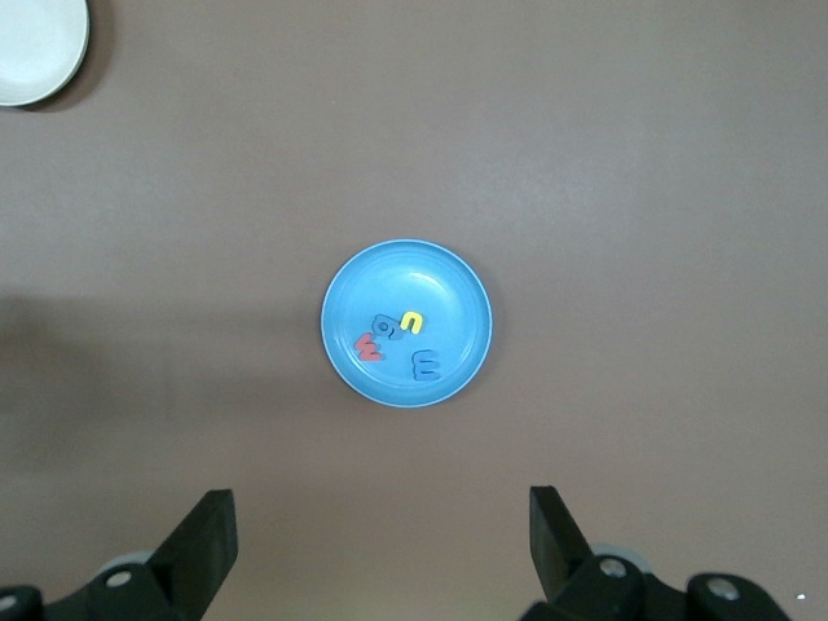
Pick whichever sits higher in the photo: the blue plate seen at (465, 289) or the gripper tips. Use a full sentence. In the photo, the blue plate seen at (465, 289) appears higher than the gripper tips.
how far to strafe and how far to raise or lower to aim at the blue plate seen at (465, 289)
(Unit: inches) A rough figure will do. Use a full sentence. The gripper is lined up with the blue plate seen at (465, 289) once it moves 3 in to the right and 1 in up.
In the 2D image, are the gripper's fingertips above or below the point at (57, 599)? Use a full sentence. The gripper's fingertips appear above the point at (57, 599) in the 2D image.
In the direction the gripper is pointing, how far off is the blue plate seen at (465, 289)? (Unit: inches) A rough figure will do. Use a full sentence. The fingertips would draw even with the blue plate seen at (465, 289) after a forward move of 17 in.
